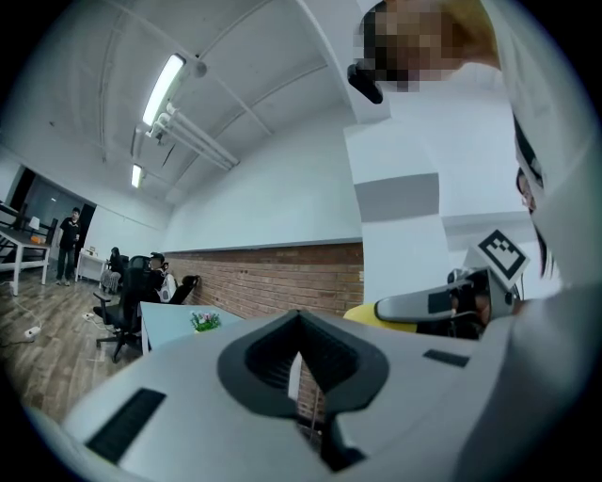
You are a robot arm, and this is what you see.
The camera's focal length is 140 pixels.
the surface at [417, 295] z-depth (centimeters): 11.6
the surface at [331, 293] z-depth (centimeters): 88.0
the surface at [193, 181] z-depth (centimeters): 278.3
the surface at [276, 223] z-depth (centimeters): 111.4
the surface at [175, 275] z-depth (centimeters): 244.6
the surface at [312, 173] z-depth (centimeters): 109.2
